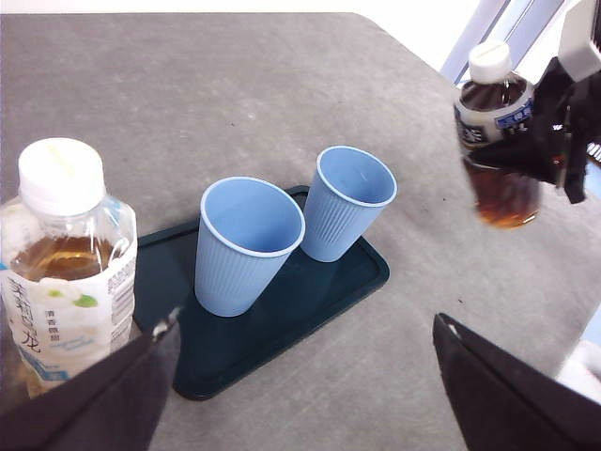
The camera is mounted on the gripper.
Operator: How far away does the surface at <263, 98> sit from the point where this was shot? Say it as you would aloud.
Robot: sixty-six centimetres
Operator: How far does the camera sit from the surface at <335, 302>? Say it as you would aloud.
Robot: forty-four centimetres
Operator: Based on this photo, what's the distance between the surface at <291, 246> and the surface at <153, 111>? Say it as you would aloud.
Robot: thirty-four centimetres
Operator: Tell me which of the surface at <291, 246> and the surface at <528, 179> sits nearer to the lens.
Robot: the surface at <291, 246>
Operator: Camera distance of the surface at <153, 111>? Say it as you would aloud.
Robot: fifty-five centimetres
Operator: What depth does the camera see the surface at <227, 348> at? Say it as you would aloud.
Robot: thirty-seven centimetres
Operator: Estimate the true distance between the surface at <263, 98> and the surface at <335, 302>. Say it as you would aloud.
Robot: thirty-seven centimetres
